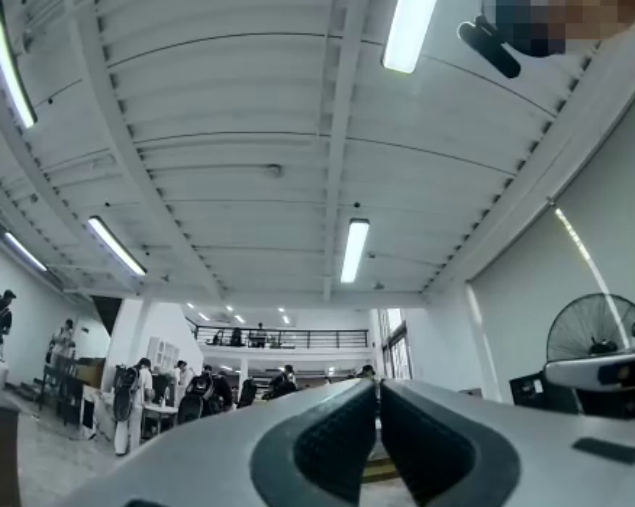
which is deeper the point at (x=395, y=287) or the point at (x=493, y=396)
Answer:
The point at (x=395, y=287) is deeper.
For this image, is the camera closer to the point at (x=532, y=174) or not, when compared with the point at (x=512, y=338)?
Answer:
yes
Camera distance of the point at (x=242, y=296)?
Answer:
13.0 feet from the camera.
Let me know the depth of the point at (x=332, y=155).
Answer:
The camera is 5.4 feet from the point at (x=332, y=155).
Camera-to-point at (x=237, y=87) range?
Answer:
Maybe 4.6 feet.
